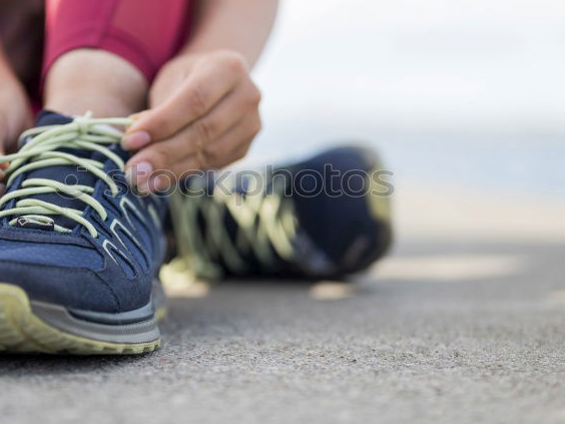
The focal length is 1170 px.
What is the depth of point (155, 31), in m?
0.684
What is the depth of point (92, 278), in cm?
54.9
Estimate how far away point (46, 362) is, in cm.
55.1
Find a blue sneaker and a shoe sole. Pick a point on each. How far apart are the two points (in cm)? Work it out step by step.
Blue sneaker: pixel (60, 254), depth ≈ 54.9 cm
Shoe sole: pixel (34, 326), depth ≈ 52.5 cm
Gap across the image ≈ 3.2 cm
Depth gap = 54.9 − 52.5 = 2.4 cm
Total distance = √(gap across the image² + depth gap²) = √(3.2² + 2.4²) = 4.0 cm
